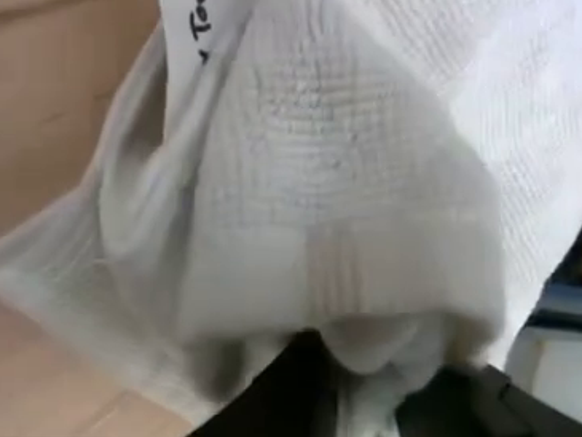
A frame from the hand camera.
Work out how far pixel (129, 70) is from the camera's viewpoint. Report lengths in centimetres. 9.5 cm
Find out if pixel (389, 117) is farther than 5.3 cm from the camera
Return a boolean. true
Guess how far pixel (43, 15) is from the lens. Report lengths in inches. 3.2 in
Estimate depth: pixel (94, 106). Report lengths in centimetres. 9.3 cm
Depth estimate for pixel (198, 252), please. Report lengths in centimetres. 8.9 cm
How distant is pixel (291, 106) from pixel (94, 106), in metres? 0.035 m
